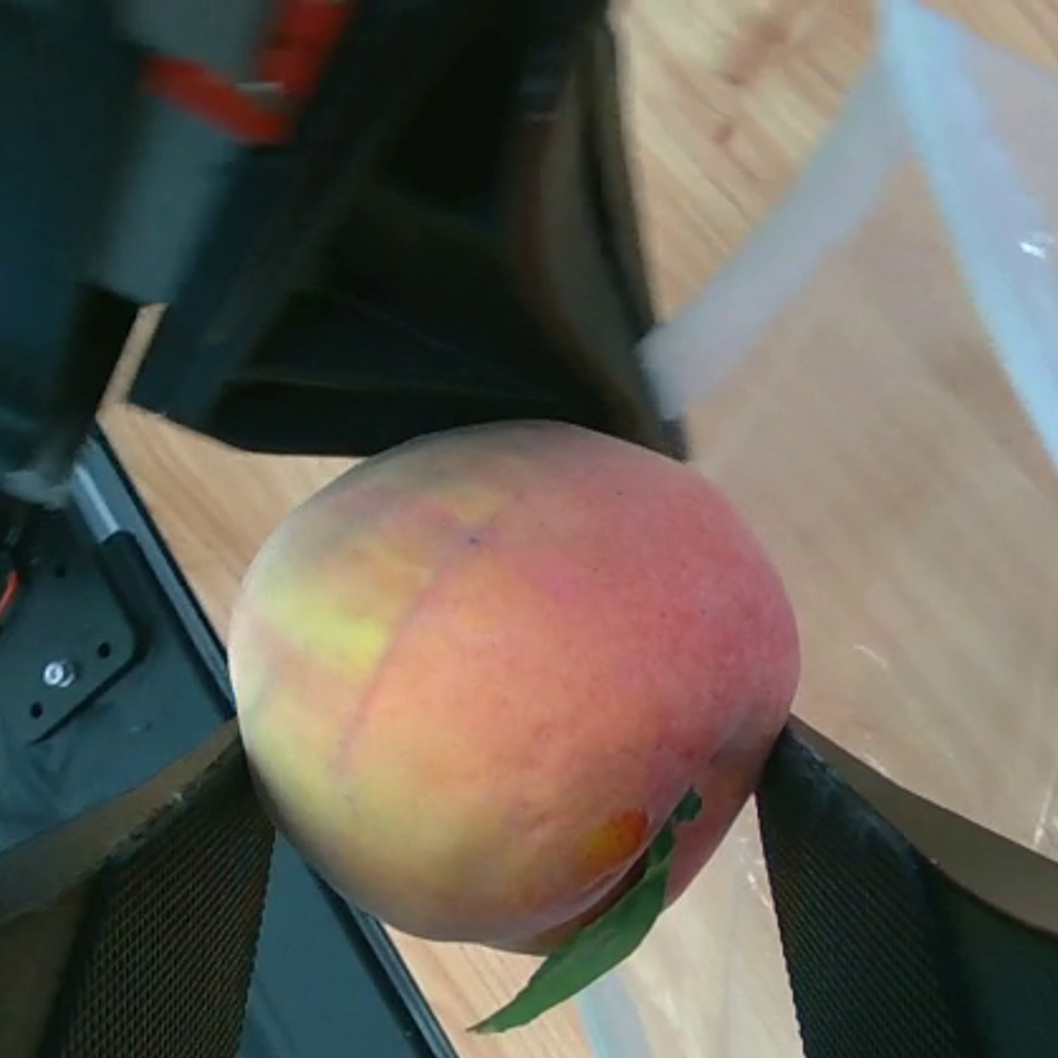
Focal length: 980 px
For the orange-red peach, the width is 6.7 cm.
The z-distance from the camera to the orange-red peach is 10.2 cm.
